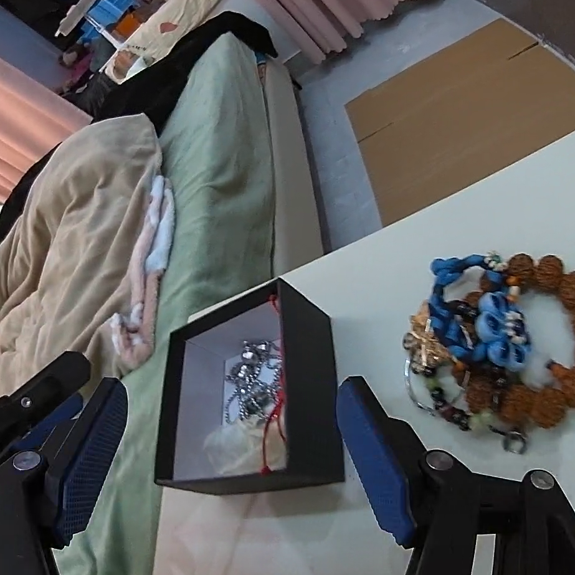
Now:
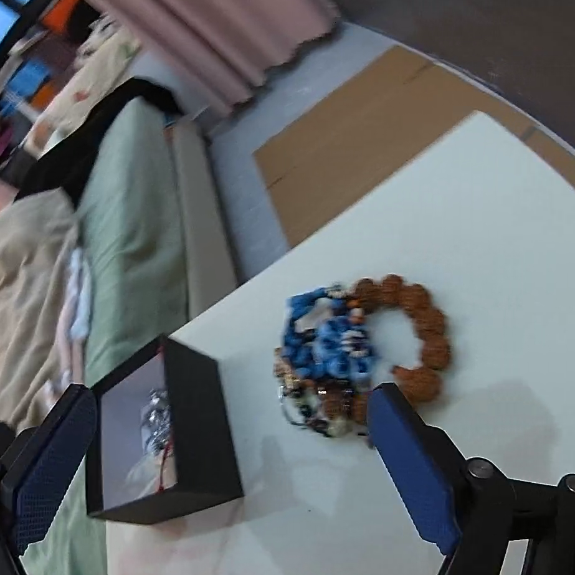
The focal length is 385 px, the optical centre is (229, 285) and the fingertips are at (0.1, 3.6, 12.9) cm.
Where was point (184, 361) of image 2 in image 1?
[299, 313]
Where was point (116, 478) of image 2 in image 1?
[193, 440]
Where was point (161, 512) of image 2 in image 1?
[240, 486]
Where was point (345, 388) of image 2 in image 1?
[499, 377]
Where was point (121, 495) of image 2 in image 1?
[196, 460]
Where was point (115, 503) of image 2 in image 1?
[191, 475]
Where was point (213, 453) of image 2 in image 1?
[322, 428]
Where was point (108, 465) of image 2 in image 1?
[185, 425]
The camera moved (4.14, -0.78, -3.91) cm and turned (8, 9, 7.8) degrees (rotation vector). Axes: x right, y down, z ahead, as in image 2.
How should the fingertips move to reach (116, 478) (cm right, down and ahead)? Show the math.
Match in image 1: (193, 440)
Lens distortion: too large to triangulate
Estimated depth ≈ 25.8 cm
Right of the camera ≈ -8.6 cm
Down from the camera ≈ 14.7 cm
From the fingertips = (right, down, depth) − fingertips = (-8.6, 14.7, 25.8) − (0.1, 3.6, 12.9) = (-8.7, 11.1, 12.9) cm
Would the fingertips close on that exact spot? no
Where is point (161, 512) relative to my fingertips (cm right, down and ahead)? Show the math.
Match in image 1: (240, 486)
Lens distortion: too large to triangulate
Estimated depth ≈ 21.6 cm
Right of the camera ≈ -4.4 cm
Down from the camera ≈ 14.8 cm
From the fingertips = (right, down, depth) − fingertips = (-4.4, 14.8, 21.6) − (0.1, 3.6, 12.9) = (-4.5, 11.2, 8.7) cm
Would the fingertips close on that exact spot? no
